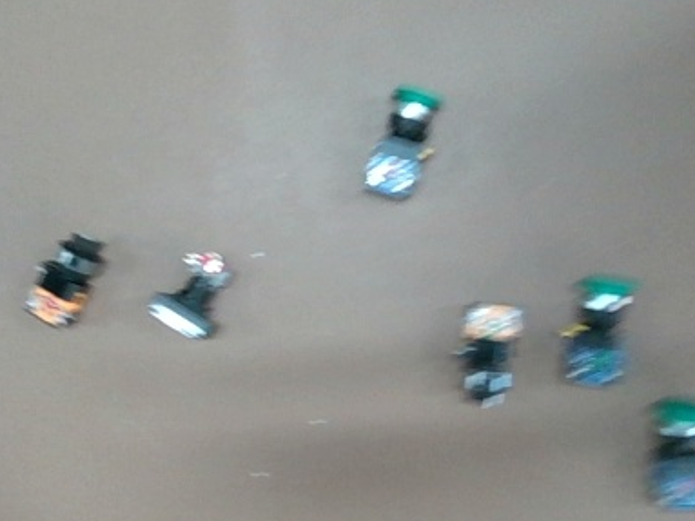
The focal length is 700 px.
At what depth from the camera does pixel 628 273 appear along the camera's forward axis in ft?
1.85

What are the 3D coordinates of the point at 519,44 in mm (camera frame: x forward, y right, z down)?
(564, 128, -162)

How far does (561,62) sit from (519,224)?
12.4cm

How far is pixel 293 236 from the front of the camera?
57.0cm

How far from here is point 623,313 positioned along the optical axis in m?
0.56

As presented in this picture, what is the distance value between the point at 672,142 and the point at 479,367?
219 millimetres

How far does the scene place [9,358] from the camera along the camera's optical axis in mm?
579

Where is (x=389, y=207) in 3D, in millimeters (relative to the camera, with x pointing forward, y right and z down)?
(568, 31, -41)

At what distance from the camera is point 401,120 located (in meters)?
0.54

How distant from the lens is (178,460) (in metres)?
0.58

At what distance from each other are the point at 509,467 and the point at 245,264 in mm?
267

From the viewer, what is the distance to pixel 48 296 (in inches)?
21.63

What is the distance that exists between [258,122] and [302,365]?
20.0 cm

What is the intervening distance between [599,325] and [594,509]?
0.15 m

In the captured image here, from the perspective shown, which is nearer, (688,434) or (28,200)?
(688,434)

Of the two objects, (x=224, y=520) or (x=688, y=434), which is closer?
(x=688, y=434)

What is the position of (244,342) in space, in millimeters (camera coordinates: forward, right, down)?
(573, -86, 68)

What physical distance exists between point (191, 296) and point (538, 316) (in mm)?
273

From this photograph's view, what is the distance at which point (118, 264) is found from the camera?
57.4 cm

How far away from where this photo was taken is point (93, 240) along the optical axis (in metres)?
0.56
